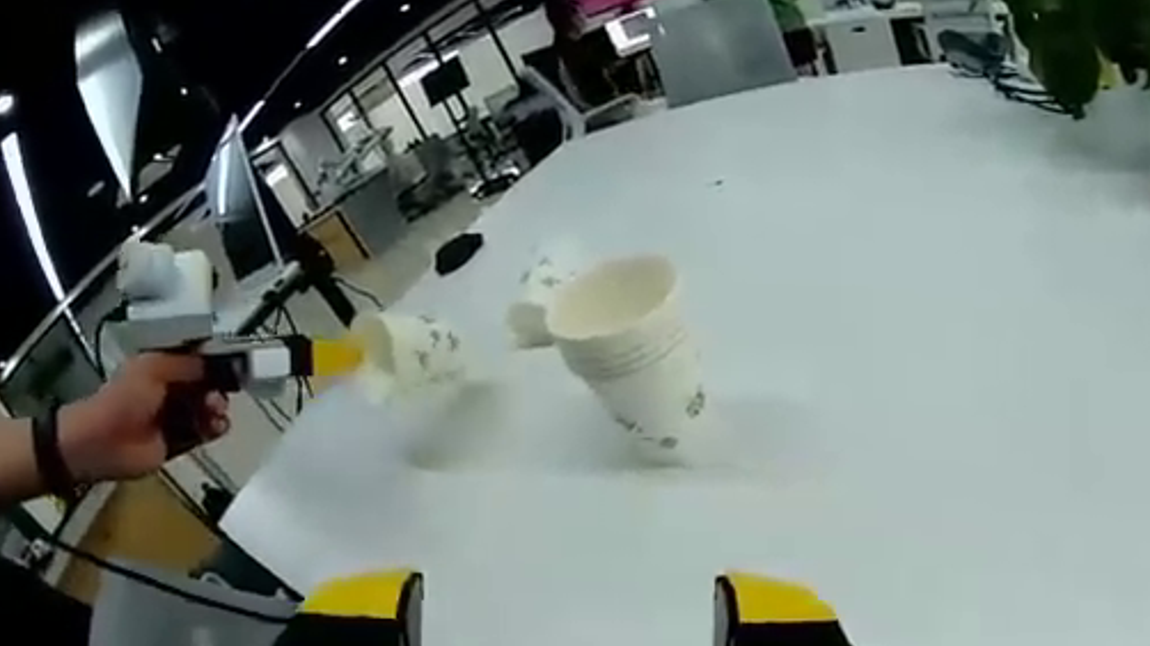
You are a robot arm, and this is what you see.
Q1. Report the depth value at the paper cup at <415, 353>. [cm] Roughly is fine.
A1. About 35 centimetres.

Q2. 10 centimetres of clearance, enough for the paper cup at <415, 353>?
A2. Yep.

